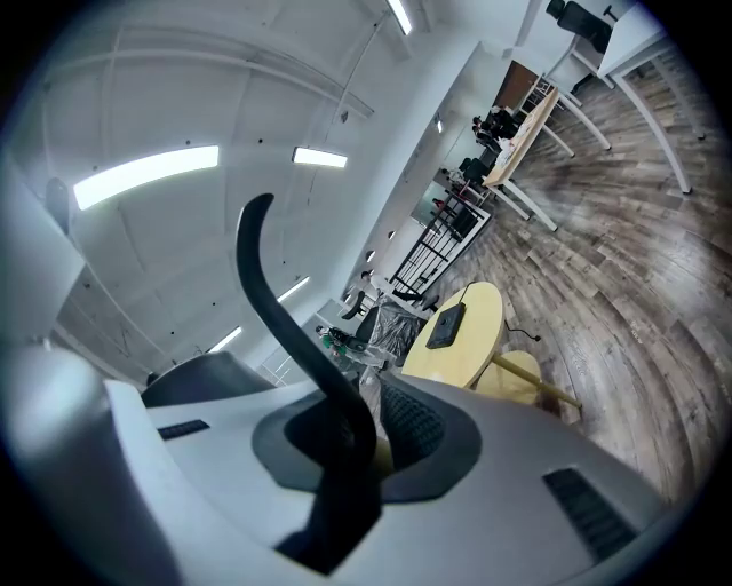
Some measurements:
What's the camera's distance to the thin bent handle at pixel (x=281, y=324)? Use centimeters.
7 cm

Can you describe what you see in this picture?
A tilted fisheye view shows a bright indoor workspace with wood-look flooring, tables, chairs and some people in the background, with a curved black piece and pale casing close to the camera.

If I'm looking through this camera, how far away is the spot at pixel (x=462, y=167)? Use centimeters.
295 cm

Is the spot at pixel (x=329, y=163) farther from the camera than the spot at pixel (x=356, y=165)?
no

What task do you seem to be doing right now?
No clear task is visible.

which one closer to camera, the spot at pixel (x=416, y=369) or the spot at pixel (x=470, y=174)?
the spot at pixel (x=416, y=369)

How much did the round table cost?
I can't tell its price from a photo.

